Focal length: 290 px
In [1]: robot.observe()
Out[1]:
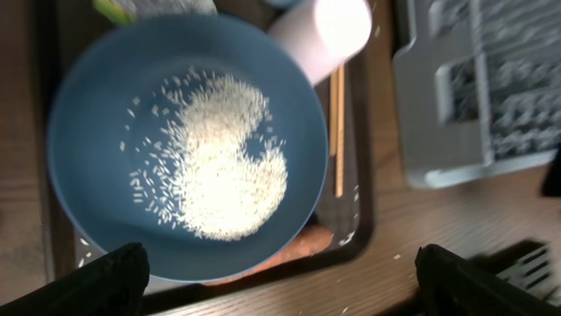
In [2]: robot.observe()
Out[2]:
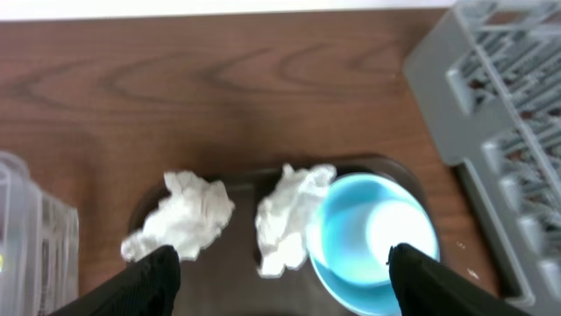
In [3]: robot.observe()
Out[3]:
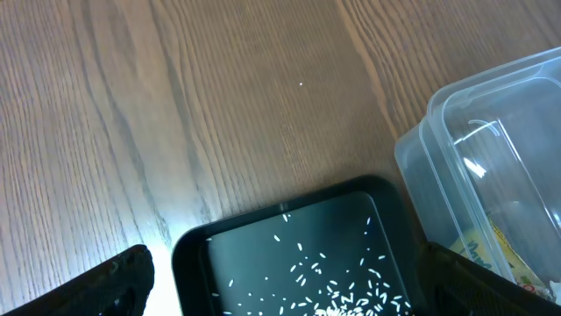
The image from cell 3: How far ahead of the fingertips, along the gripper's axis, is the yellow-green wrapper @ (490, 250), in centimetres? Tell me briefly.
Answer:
Around 5.5cm to go.
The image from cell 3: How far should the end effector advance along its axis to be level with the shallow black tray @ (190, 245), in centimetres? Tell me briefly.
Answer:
11.9cm more.
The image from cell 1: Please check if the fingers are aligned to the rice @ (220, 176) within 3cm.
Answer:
No
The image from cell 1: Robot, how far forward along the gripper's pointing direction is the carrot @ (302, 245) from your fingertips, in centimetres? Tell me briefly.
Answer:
Around 13.1cm to go.
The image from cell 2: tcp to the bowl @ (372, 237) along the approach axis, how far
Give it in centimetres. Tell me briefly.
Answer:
About 9.0cm.
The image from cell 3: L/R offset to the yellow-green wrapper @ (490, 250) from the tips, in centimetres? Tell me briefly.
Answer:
12.3cm right or so.
